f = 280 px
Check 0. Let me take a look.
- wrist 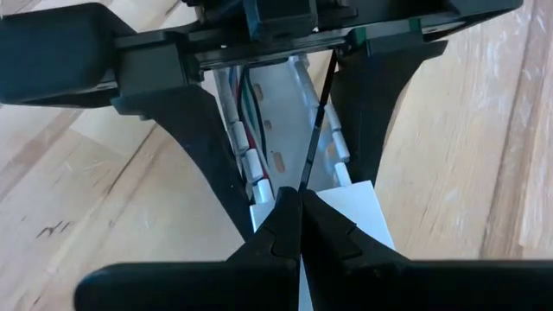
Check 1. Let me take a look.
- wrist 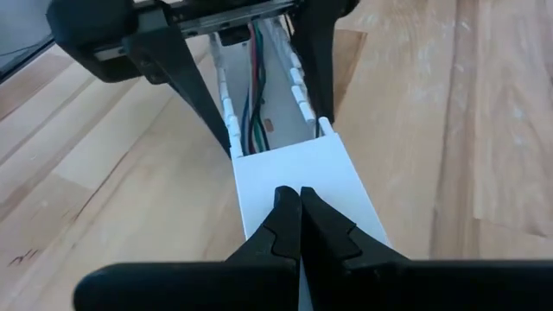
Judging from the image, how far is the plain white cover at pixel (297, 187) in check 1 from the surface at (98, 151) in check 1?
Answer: 12.4 cm
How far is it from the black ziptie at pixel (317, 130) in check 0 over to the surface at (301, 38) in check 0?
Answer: 4.2 cm
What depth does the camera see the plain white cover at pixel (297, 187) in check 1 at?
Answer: 10.8 cm
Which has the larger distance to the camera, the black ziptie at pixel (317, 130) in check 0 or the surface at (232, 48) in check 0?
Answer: the black ziptie at pixel (317, 130) in check 0
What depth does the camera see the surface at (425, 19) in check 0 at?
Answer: 10.5 cm
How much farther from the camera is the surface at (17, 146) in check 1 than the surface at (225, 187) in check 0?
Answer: 6.0 cm
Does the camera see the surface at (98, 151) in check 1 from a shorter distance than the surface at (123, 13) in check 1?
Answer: no
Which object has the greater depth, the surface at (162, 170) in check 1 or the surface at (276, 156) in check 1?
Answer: the surface at (162, 170) in check 1
